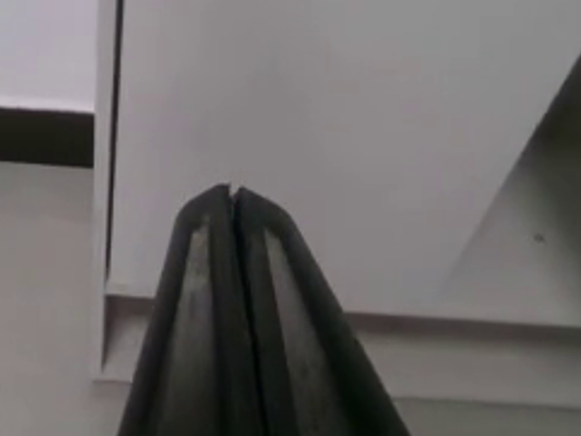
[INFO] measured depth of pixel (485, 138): 38 centimeters
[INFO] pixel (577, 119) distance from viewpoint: 62 centimeters
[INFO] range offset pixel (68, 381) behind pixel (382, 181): 12 centimeters
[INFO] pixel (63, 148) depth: 61 centimeters
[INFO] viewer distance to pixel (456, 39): 34 centimeters
